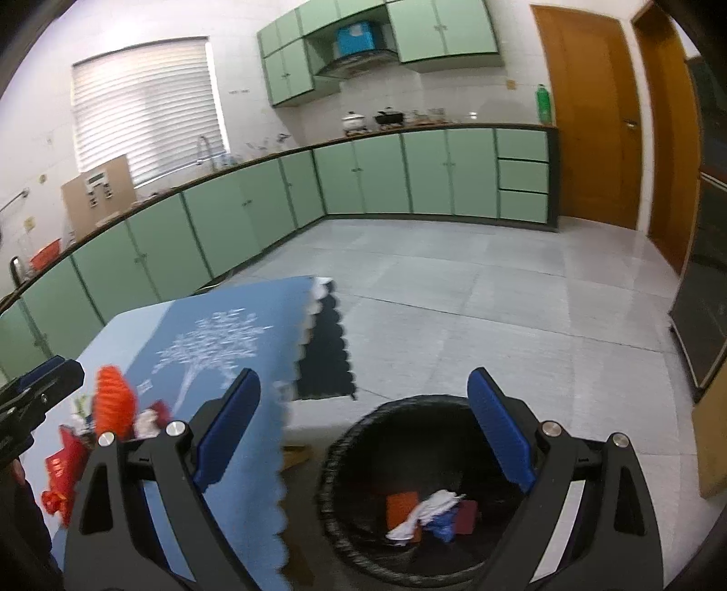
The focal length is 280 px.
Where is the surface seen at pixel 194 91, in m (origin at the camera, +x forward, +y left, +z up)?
(1.617, 1.536, 1.853)

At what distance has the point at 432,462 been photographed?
0.49m

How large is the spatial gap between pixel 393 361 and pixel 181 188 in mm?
1679

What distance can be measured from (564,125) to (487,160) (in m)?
0.90

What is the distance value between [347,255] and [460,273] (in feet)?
2.51

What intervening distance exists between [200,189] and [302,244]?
94.4 centimetres

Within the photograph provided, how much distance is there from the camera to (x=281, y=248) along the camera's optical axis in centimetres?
221.5

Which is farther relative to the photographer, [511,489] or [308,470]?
[308,470]

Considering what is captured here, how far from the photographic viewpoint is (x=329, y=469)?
37.6 cm

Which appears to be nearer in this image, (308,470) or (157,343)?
(157,343)

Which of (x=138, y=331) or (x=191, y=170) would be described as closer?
(x=138, y=331)

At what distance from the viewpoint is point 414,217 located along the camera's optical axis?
2.21m

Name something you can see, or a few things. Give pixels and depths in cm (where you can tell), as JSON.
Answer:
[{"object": "black bin", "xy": [354, 455], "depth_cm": 41.6}, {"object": "dropped trash", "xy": [431, 516]}]

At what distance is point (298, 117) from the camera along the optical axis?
268.1 centimetres

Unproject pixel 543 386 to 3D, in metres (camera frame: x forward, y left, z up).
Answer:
(0.719, -0.562, -0.278)

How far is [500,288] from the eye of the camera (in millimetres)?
1202

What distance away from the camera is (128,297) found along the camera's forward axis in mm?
1254

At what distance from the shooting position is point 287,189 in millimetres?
2219
